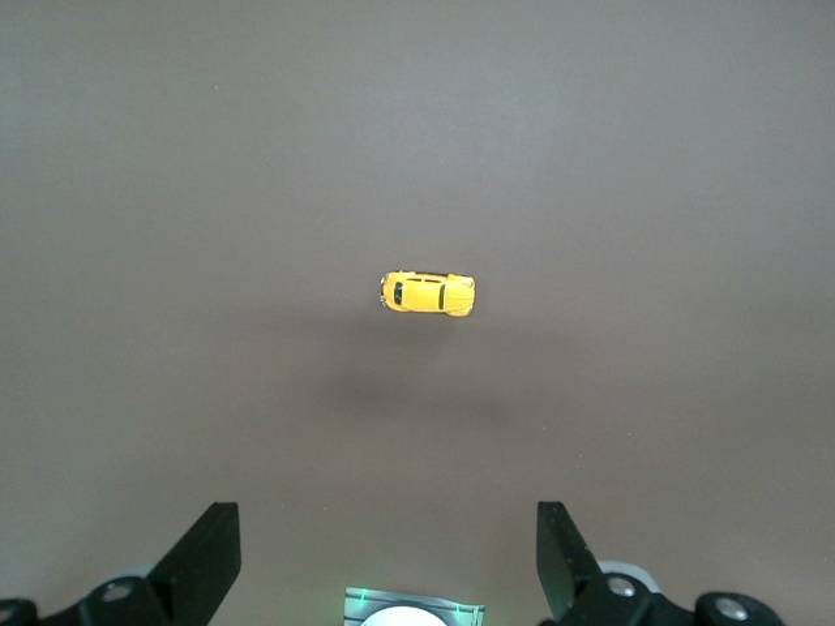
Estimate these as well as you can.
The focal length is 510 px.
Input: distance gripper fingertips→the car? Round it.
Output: about 42 centimetres
